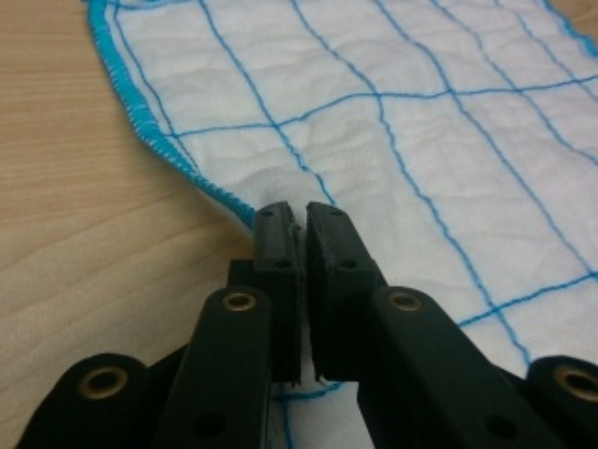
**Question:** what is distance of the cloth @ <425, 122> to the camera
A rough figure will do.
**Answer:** 18 cm

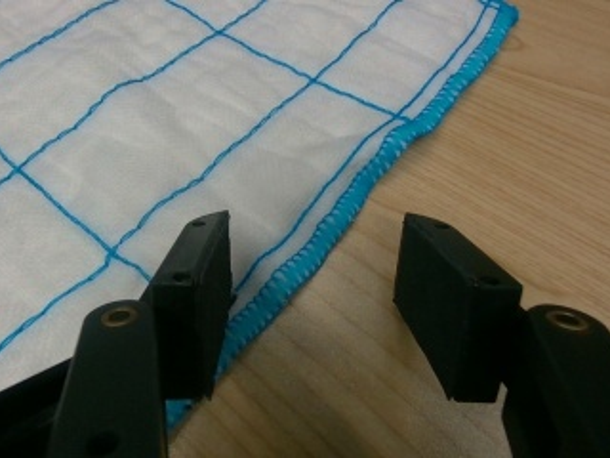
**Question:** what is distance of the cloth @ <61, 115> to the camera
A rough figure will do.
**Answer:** 14 cm

